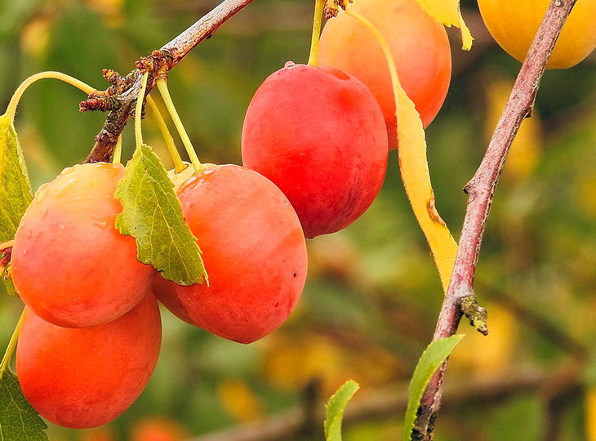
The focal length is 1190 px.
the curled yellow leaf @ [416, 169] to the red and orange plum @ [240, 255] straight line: 53 mm
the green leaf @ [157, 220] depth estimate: 261 mm
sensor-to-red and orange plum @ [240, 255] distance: 265 mm
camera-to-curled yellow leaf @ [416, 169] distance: 290 mm
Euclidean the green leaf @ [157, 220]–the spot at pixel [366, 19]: 89 mm
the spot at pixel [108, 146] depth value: 281 mm
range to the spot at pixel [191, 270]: 259 mm
